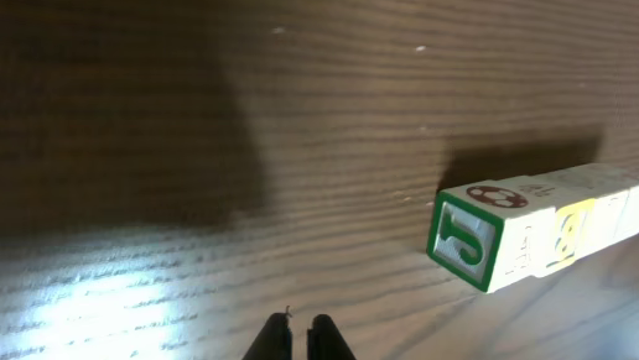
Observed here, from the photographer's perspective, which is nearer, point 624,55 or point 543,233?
point 543,233

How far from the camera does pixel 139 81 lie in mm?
88

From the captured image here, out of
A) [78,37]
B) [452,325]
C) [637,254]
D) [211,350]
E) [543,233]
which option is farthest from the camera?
[637,254]

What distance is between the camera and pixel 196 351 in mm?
118

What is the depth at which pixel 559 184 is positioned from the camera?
0.176 meters

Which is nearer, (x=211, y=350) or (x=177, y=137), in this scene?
(x=177, y=137)

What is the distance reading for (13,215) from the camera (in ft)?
0.268

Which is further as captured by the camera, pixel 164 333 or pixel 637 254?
pixel 637 254

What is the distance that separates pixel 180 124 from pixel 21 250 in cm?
4.5

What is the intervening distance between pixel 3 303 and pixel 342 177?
0.309ft

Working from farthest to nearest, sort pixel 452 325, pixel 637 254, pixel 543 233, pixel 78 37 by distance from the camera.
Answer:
pixel 637 254 → pixel 452 325 → pixel 543 233 → pixel 78 37

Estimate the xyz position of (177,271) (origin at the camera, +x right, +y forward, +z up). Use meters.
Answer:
(-0.039, 0.107, -0.025)

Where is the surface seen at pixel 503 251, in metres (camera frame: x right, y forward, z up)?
(0.062, 0.138, -0.024)

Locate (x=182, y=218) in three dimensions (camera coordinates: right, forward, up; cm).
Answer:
(-3.6, 10.3, -1.0)

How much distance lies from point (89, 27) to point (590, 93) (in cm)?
21.2

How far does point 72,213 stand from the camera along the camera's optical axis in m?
0.088

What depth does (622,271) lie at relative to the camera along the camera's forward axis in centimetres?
31.0

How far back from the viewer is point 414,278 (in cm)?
16.7

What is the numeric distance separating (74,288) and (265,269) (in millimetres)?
52

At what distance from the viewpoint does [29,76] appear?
7.6cm

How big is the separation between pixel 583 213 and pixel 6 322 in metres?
0.193

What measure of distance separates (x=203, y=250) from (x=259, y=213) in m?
0.019

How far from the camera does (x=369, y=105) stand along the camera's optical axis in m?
0.126
